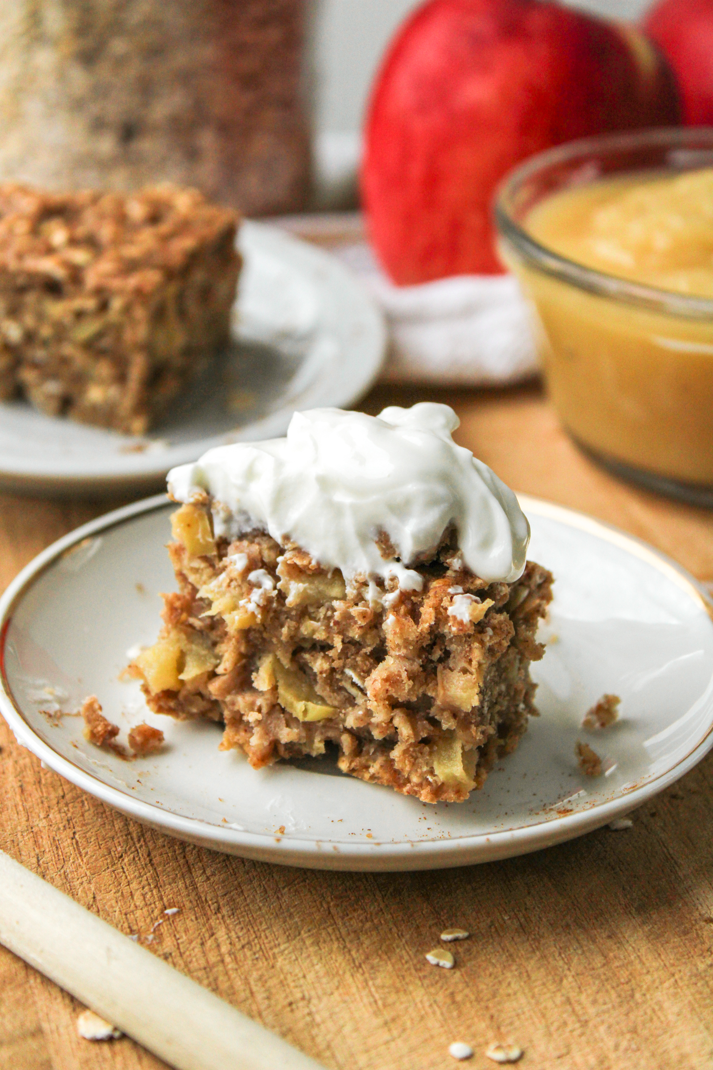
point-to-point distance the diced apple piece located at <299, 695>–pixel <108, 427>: 6.2 inches
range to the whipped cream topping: 11.3 inches
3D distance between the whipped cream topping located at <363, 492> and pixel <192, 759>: 2.3 inches
